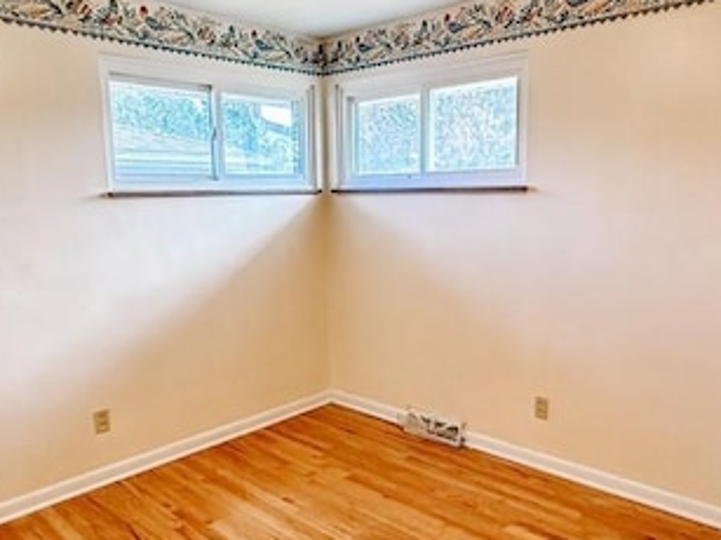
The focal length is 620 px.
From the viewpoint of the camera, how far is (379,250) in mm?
3727

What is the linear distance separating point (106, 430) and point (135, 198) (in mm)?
1162

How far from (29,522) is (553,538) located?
7.35ft

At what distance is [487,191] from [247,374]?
176cm

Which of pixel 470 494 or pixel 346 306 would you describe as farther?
pixel 346 306

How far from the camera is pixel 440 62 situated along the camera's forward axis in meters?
3.34

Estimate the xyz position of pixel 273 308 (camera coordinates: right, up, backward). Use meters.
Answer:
(-0.53, -0.24, -3.80)

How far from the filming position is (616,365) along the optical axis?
109 inches

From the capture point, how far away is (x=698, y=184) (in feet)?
8.07

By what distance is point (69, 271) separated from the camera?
2.90m

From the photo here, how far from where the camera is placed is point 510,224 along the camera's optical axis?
3.08 m

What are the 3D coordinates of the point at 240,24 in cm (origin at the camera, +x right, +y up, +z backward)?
(-66, 136, -350)

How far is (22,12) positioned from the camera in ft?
8.76

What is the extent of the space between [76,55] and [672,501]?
10.9 feet

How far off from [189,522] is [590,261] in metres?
2.13

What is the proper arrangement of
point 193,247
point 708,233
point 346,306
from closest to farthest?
point 708,233 < point 193,247 < point 346,306

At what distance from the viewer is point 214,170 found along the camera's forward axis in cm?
349

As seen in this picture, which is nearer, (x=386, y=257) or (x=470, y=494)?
(x=470, y=494)

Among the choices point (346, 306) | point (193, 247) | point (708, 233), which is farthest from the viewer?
point (346, 306)

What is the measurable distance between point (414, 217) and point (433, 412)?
3.72 ft

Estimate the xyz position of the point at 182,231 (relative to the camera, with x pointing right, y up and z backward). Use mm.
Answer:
(-944, 200, -3314)

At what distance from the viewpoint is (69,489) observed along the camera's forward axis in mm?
2915

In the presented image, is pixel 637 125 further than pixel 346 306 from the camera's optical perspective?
No
